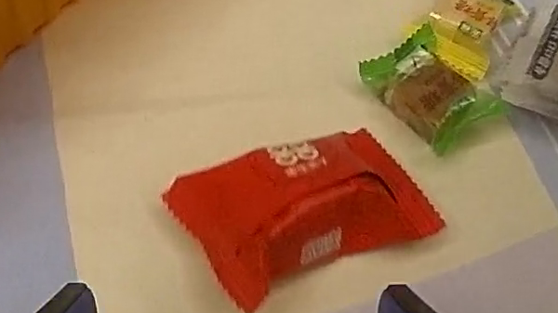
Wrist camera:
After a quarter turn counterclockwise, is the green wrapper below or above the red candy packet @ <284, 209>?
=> above
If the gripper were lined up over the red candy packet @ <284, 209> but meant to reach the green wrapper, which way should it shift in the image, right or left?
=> right
